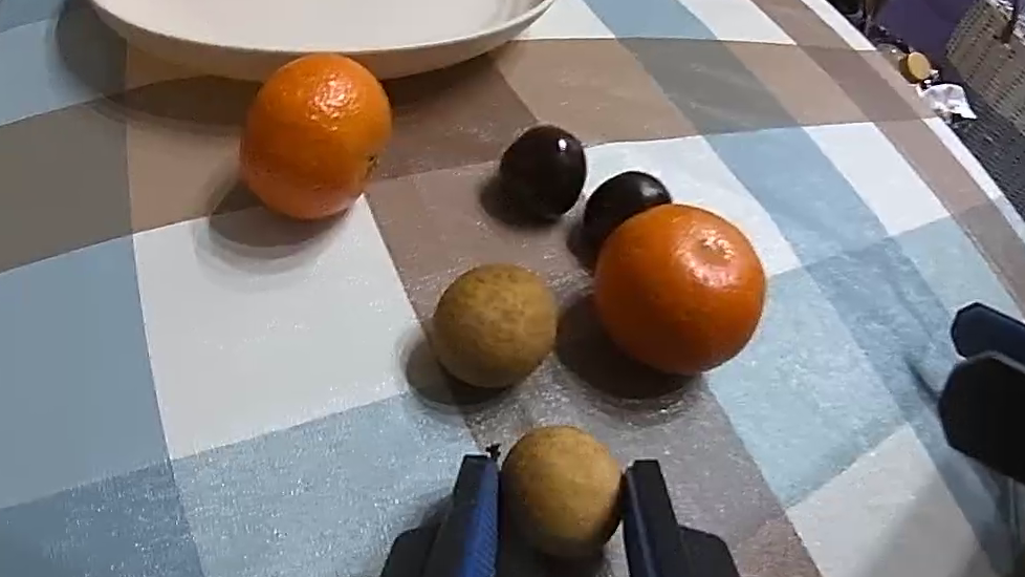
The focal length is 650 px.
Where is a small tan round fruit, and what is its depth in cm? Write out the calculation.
Pixel: (493, 321)
Endpoints: (493, 264), (493, 388)
Span in pixels = 388 - 264 = 124 px
True span ~ 2.7 cm
Depth = focal length * true span / span in pixels = 650 * 2.7 / 124 = 14.2 cm
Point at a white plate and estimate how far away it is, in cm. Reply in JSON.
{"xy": [422, 4], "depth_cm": 23.0}
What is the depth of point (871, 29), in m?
0.852
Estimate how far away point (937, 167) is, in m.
0.302
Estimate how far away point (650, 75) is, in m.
0.251
